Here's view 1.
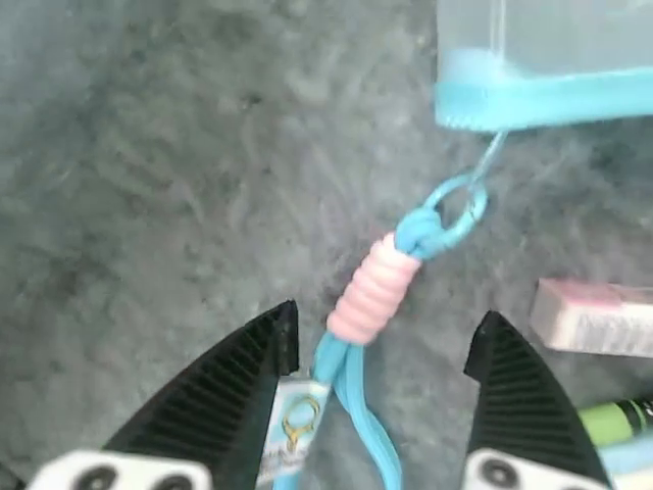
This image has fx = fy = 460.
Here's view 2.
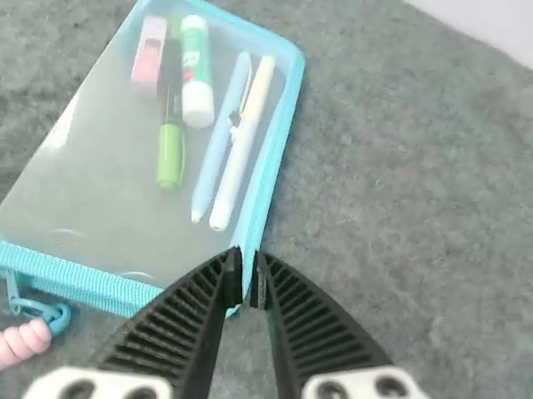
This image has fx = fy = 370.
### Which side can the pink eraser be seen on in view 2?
left

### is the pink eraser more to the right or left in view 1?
right

